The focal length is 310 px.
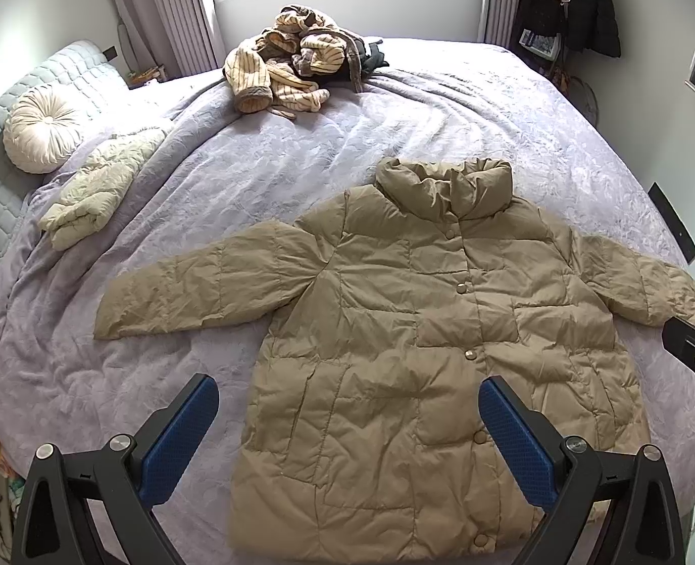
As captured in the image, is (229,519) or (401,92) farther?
(401,92)

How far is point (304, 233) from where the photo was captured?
1.548ft

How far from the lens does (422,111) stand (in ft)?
2.34

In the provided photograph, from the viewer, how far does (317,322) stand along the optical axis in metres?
0.41

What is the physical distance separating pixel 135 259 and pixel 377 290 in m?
0.50

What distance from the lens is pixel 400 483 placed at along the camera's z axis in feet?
0.90

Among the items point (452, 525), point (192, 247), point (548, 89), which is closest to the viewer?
point (452, 525)

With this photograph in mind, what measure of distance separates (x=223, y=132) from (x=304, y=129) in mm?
245

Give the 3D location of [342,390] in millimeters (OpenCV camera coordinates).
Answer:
(-5, 125, 345)

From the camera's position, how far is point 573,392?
299 millimetres

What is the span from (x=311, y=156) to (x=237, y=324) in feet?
1.31

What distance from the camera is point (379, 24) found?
135.2 centimetres

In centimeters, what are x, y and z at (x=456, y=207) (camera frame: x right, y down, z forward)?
(17.6, -12.1, 47.4)

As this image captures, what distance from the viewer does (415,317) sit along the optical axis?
1.311 ft

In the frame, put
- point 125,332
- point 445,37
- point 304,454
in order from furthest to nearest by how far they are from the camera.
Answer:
point 445,37
point 125,332
point 304,454

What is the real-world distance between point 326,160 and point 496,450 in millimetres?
596

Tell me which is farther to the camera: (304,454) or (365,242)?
(365,242)

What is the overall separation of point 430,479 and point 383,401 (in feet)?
0.34

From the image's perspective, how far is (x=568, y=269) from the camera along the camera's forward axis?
1.342ft

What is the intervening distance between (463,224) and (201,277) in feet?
1.42

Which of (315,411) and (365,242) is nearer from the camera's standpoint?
(315,411)

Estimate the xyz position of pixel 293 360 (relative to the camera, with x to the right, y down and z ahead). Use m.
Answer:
(-0.068, 0.099, 0.382)

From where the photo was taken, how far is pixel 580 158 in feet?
1.93
